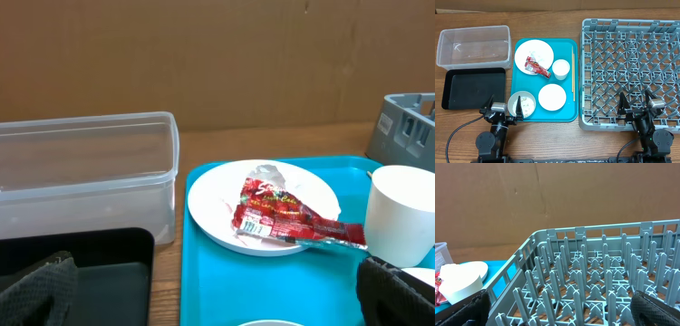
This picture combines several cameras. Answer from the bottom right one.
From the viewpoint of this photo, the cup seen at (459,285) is 29.9 cm away.
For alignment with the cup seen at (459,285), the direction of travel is left.
